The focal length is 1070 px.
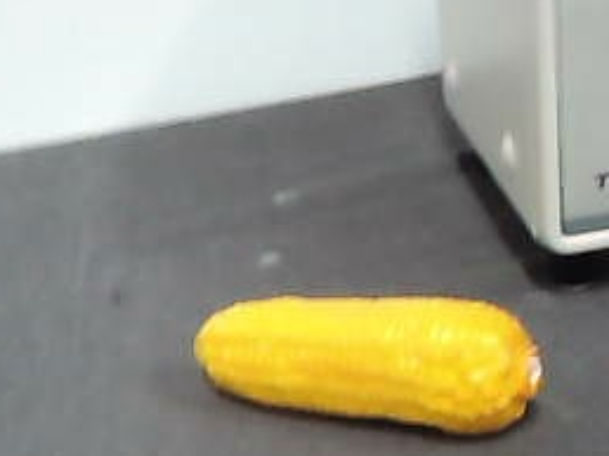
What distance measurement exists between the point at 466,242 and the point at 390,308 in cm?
14.6

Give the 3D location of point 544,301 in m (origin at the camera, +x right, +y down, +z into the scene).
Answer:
(0.101, 0.031, 0.451)

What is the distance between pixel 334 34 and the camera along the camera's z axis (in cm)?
75.9

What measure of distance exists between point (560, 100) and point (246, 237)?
20.8 cm

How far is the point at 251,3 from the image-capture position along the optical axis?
29.26 inches

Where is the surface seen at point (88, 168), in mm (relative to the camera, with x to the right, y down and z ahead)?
(-140, -38, 704)

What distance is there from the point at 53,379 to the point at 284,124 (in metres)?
0.316

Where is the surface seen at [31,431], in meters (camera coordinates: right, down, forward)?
(-0.108, 0.080, 0.418)

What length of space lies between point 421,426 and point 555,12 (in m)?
0.154

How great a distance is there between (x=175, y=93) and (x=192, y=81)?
0.014 meters

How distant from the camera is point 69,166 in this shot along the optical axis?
0.711 meters

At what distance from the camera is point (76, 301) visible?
0.522m

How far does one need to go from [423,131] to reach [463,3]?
0.490 ft

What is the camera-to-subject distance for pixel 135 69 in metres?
0.752

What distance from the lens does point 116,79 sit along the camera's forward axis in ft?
2.472

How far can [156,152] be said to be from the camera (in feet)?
2.345

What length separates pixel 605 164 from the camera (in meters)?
0.419

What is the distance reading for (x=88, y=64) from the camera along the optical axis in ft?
2.453
